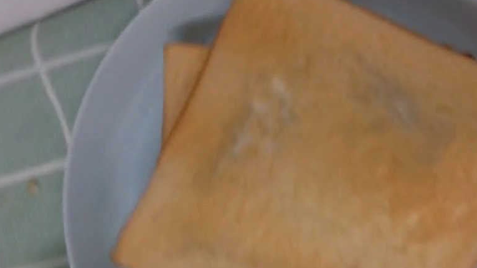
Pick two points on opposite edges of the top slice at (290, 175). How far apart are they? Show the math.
Physical size ≈ 11.5 cm
Edges: (178, 122), (476, 263)
Apparent size = √((476 − 178)² + (263 − 122)²) = 330 px
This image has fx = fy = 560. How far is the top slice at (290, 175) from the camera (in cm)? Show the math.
Distance = focal length × physical size ÷ apparent size = 560 × 11.5 ÷ 330 = 19.5 cm
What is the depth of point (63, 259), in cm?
25.7
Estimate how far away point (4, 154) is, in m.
0.27
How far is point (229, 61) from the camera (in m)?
0.20
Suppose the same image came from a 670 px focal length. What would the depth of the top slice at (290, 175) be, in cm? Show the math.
Distance = focal length × physical size ÷ apparent size = 670 × 11.5 ÷ 330 = 23.3 cm
